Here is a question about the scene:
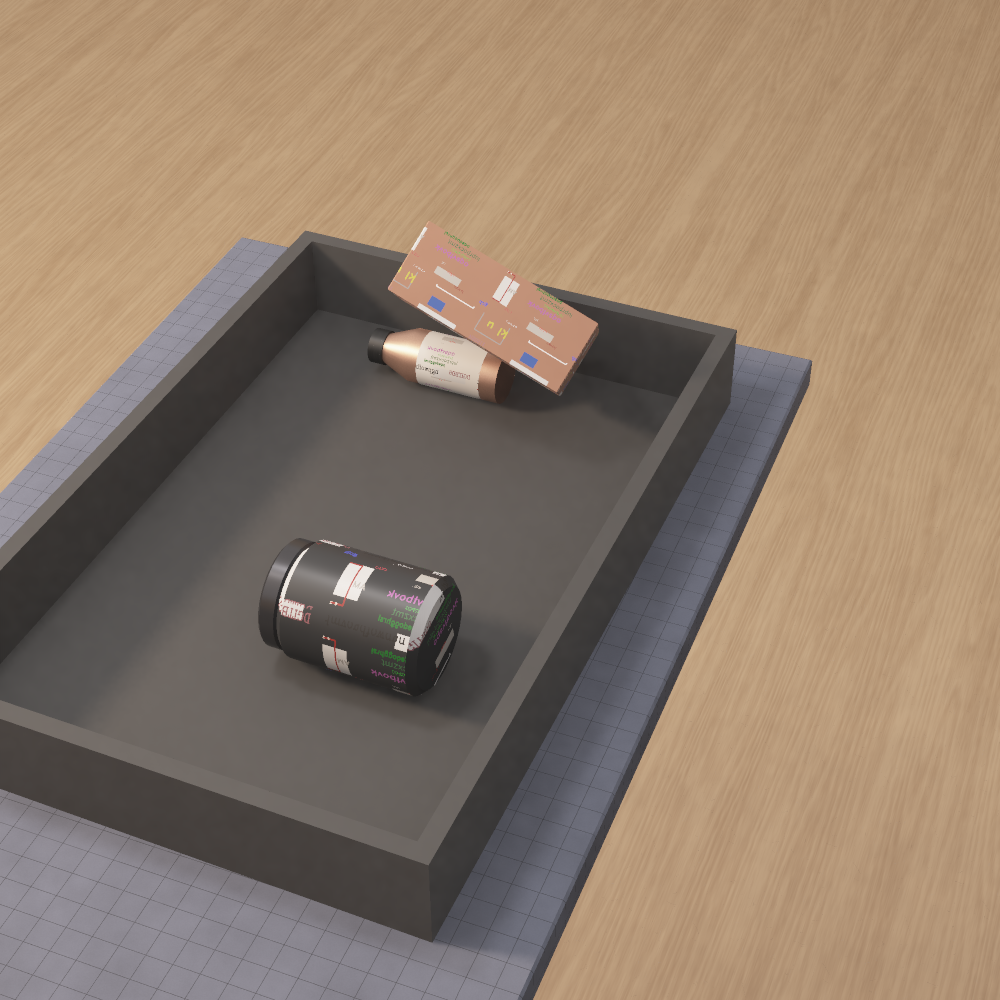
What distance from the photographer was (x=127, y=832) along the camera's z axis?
1195 millimetres

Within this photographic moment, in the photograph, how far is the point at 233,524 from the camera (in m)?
1.429

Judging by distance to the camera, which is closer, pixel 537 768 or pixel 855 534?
pixel 537 768

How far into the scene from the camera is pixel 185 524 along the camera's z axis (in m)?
1.430

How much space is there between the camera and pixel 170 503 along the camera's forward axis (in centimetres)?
144.9

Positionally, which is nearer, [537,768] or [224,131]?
[537,768]

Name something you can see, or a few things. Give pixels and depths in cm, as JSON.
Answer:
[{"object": "bottle", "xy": [442, 363], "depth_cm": 153.0}]

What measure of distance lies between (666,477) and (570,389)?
0.626ft

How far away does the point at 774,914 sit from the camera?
88.86 inches

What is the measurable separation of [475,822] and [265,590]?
234 millimetres

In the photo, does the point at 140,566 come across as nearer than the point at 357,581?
No

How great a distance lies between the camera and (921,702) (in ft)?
8.301

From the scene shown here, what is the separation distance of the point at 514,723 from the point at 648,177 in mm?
2589

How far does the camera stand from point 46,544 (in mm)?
1331

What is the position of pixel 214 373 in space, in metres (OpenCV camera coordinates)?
(-0.235, -0.104, 1.505)

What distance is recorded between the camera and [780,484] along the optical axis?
289.4cm

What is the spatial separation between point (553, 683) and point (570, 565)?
0.166 metres

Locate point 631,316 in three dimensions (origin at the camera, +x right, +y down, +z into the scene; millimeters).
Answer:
(109, -152, 1520)
